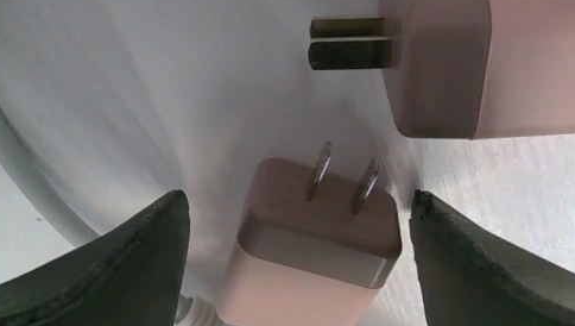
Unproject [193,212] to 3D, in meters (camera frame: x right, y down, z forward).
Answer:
(-0.029, 0.015, 0.161)

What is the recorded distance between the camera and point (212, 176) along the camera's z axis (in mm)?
153

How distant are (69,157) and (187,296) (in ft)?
0.211

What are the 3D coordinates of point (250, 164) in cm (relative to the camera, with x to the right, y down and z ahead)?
(-1.1, 0.0, 14.9)

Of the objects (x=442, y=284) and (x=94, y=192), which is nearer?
(x=442, y=284)

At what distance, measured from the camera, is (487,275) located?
8.5 centimetres

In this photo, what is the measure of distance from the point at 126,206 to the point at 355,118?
0.077 meters

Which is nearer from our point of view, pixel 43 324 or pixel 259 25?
pixel 43 324

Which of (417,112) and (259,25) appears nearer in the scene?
(417,112)

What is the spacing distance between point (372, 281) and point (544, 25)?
7.8cm

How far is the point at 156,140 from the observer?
0.147 metres

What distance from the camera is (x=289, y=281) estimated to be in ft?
0.447

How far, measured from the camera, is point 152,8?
0.125 metres

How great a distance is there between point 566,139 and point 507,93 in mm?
64

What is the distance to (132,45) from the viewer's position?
131mm

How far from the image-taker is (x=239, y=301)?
0.470 feet

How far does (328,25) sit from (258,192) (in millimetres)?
49

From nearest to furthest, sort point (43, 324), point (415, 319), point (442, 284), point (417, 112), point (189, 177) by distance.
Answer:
point (43, 324) < point (417, 112) < point (442, 284) < point (189, 177) < point (415, 319)

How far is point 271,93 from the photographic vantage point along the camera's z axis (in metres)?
0.135

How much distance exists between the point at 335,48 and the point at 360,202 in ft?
0.166

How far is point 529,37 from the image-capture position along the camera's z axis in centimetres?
8.0

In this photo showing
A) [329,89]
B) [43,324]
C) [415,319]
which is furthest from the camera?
[415,319]

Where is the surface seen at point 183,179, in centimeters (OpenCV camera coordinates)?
(-3.1, 0.5, 15.4)
